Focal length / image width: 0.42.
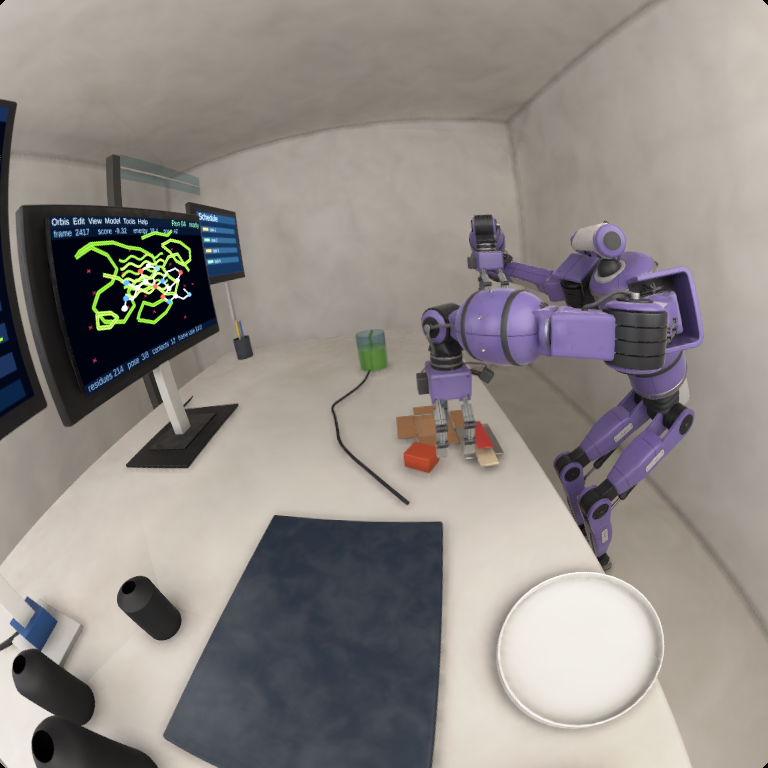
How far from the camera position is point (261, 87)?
4.638ft

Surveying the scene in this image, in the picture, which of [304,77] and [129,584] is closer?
[129,584]

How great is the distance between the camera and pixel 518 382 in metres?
2.876

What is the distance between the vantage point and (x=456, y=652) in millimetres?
340

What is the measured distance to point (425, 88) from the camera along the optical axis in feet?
5.720

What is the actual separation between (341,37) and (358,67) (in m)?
0.392

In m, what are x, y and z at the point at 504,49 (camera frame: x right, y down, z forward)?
(0.741, -2.058, 1.130)

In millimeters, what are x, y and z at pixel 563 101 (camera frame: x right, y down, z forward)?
(1271, -2001, 1424)

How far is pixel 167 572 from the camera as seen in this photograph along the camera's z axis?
485 mm

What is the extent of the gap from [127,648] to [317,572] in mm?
408

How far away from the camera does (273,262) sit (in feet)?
9.558

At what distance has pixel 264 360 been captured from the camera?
1.836 m

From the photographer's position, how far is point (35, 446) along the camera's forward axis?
1131mm

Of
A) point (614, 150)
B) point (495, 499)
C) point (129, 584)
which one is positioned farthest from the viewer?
point (614, 150)

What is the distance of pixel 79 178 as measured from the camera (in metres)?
1.331

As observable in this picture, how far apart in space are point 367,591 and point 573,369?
96.21 inches

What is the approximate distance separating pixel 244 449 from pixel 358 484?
0.419m

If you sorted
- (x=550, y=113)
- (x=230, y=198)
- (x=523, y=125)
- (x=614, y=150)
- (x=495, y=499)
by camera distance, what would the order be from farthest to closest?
(x=230, y=198), (x=523, y=125), (x=550, y=113), (x=614, y=150), (x=495, y=499)

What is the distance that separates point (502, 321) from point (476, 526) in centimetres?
38.8

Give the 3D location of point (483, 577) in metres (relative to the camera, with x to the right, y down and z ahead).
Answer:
(0.165, 0.322, 0.457)

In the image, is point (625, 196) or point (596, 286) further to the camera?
point (625, 196)

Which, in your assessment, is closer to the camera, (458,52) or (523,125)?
(458,52)

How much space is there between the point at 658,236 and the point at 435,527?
68.57 inches
